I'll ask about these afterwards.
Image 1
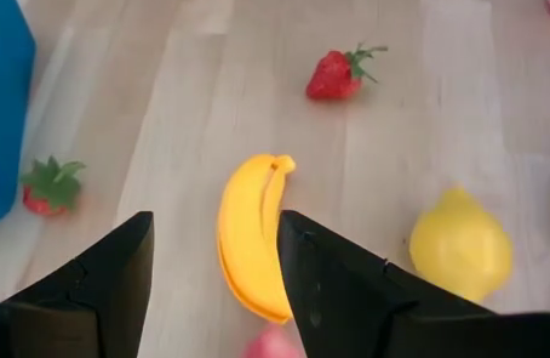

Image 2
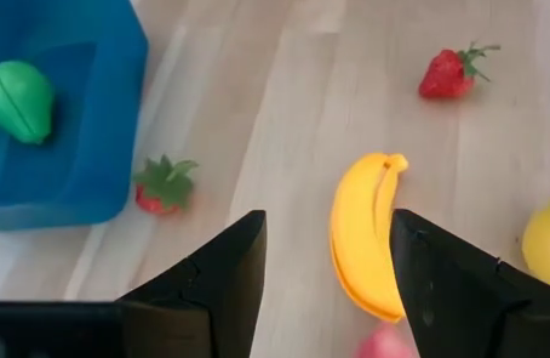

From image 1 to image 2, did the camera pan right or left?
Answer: left
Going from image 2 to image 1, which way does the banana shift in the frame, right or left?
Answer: left
